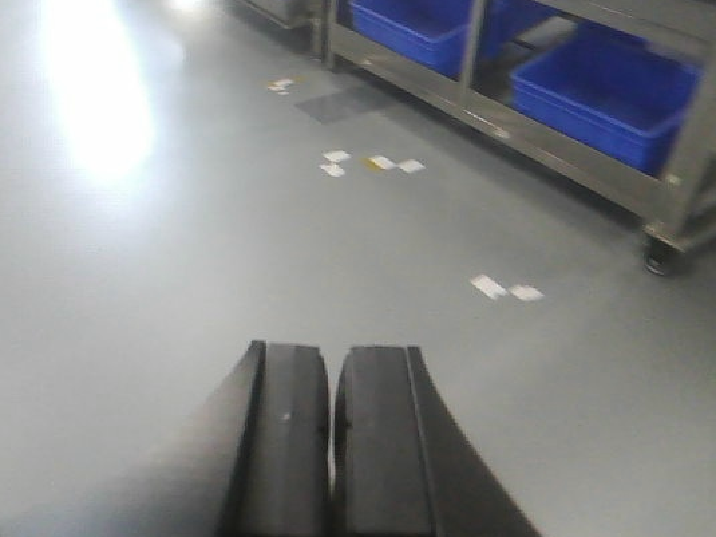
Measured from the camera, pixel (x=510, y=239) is 1.67 m away.
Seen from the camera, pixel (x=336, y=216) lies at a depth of 1.69 m.
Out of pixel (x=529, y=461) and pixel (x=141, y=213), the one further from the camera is pixel (x=141, y=213).
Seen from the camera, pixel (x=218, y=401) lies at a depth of 0.10 m.
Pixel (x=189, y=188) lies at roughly 1.73 m from the camera.
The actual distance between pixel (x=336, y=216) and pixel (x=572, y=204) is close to 0.64 m.
